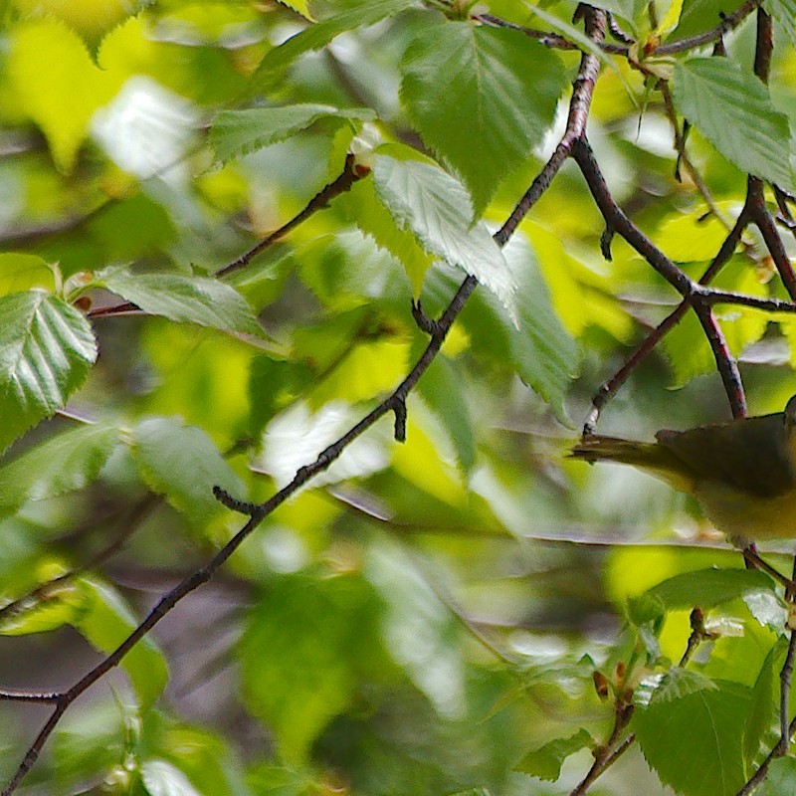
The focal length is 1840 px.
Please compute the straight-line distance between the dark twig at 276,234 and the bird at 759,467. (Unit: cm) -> Approx. 20.4 cm.
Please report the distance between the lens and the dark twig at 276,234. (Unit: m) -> Approx. 0.562 m.
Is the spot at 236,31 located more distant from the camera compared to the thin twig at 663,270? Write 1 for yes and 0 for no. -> 1
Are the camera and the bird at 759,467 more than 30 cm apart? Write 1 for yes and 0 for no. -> 1
